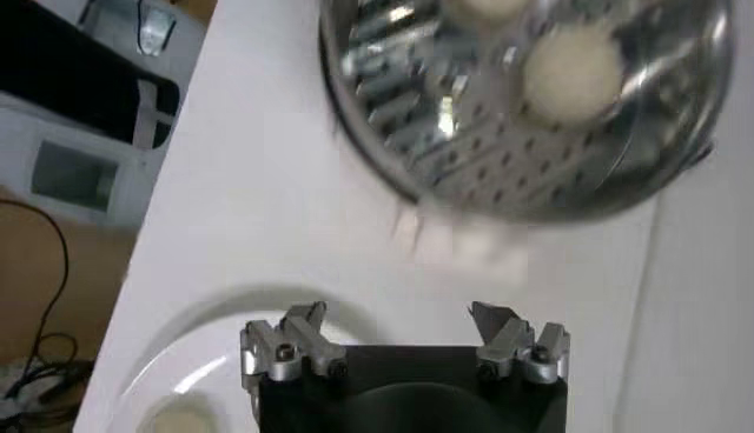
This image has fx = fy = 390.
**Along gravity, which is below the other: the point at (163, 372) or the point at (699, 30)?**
The point at (163, 372) is lower.

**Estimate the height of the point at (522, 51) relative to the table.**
It's 5.8 in up.

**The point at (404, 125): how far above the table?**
Its height is 5.8 in.

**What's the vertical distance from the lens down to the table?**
The camera is at 17.6 in.

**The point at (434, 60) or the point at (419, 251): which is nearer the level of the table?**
It's the point at (419, 251).

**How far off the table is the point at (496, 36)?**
Its height is 5.8 in.

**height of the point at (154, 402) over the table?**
Its height is 0.7 in.

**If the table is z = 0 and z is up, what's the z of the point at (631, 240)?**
Its height is 0.0 in.

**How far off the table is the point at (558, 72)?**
It's 7.1 in up.

